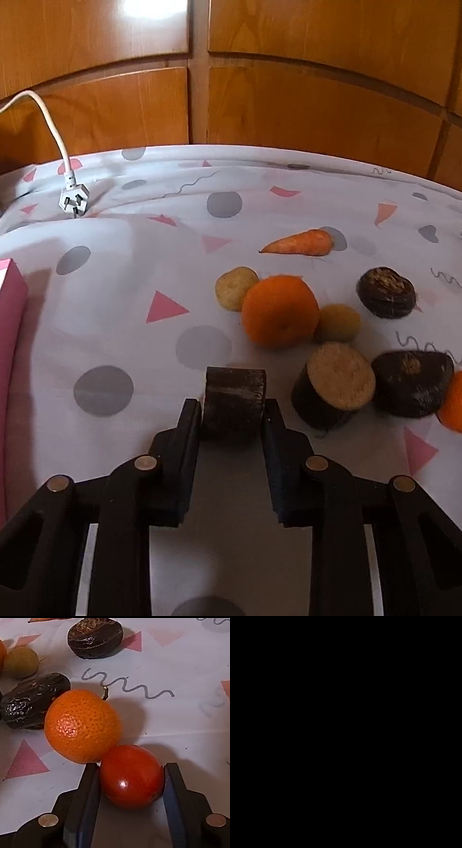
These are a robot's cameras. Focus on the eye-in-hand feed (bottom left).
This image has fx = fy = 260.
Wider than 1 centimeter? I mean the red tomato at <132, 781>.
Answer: Yes
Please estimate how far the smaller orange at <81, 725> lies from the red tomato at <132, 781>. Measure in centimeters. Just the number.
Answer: 3.4
